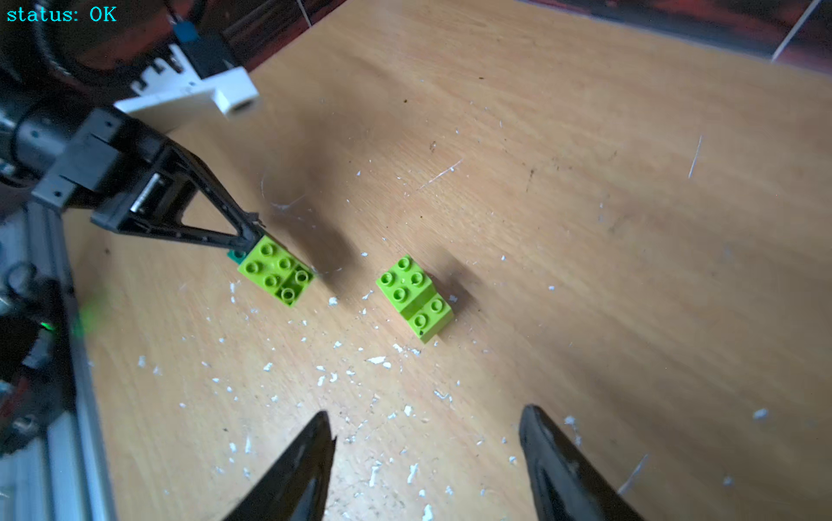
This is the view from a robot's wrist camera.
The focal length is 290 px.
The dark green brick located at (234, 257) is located 20cm from the end effector's fingertips.
